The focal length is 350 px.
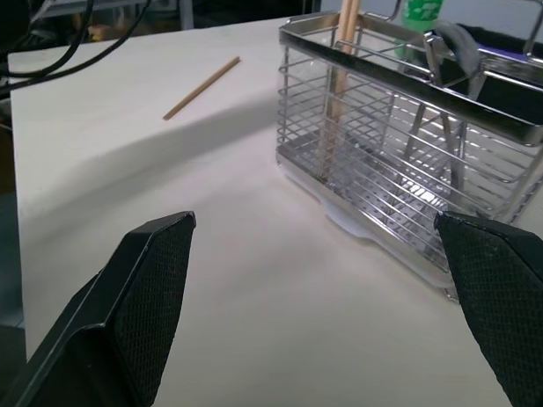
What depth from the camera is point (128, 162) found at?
0.381 meters

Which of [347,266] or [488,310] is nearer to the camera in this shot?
[488,310]

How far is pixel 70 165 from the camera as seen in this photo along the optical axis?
37.4 centimetres

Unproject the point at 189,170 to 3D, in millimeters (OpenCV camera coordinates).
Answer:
(-88, -36, 375)

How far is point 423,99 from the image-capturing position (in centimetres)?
19.9

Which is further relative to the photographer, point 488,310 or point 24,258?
point 24,258

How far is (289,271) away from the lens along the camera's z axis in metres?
0.275

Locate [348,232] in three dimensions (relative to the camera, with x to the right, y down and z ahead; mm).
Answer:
(68, 26, 307)

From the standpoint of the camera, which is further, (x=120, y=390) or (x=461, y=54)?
(x=461, y=54)

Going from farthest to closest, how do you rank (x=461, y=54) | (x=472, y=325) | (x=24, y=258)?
(x=24, y=258) → (x=461, y=54) → (x=472, y=325)

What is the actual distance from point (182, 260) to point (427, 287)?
0.757 feet

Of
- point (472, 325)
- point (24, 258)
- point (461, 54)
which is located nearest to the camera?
point (472, 325)

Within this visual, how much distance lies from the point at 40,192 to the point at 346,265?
0.991ft

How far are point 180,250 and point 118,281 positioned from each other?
0.087ft

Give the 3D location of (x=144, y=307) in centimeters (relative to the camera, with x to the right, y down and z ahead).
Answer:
(-2.4, 2.0, 6.6)

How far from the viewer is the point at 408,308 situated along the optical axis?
252 mm

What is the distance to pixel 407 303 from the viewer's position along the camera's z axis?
25.5 cm

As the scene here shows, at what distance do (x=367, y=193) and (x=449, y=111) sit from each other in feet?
0.321

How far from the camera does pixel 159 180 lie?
0.358 meters

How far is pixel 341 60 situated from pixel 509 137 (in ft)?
0.370

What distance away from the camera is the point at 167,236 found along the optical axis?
8.1cm

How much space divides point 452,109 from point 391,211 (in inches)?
3.73

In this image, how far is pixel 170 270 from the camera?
0.080m
